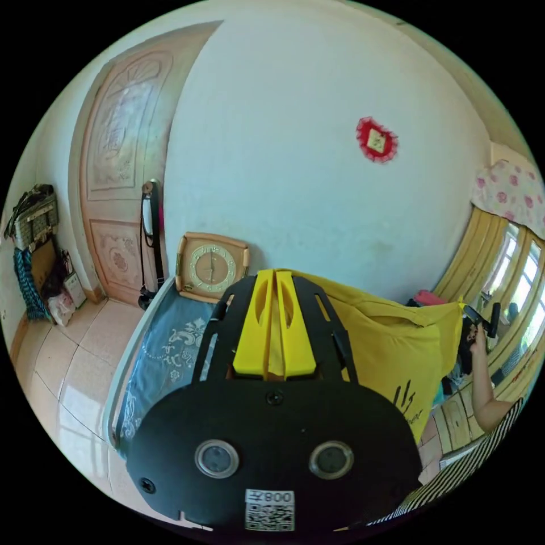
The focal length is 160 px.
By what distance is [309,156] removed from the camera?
76.7 cm

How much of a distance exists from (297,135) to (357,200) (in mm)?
563

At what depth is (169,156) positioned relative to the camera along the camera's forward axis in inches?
26.35

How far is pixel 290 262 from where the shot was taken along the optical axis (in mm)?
1153

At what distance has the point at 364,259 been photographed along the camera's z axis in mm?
1178

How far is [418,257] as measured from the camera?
119.9cm

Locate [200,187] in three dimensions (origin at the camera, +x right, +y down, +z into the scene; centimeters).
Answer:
(-45.0, -53.9, 81.3)

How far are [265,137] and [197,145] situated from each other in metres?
0.396

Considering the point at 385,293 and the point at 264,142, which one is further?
the point at 385,293

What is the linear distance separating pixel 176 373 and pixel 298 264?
3.420 ft

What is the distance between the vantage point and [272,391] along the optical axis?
0.161ft

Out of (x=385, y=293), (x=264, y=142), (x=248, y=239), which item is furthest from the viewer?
(x=385, y=293)

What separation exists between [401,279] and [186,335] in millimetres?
1912

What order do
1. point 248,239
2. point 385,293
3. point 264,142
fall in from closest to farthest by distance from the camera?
point 264,142 → point 248,239 → point 385,293

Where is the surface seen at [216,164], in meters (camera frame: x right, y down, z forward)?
(-0.343, -0.648, 0.752)

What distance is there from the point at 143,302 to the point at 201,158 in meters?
1.181

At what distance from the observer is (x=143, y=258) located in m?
1.042

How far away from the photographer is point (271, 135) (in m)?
0.685

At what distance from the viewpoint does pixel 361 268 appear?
1224 millimetres

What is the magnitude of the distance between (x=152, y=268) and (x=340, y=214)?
1.488 meters

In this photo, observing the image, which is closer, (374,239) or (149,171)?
(149,171)

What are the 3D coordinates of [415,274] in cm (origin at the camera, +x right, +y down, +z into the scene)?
(149.3, -2.9, 131.1)

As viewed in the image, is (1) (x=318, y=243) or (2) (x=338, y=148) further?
(1) (x=318, y=243)
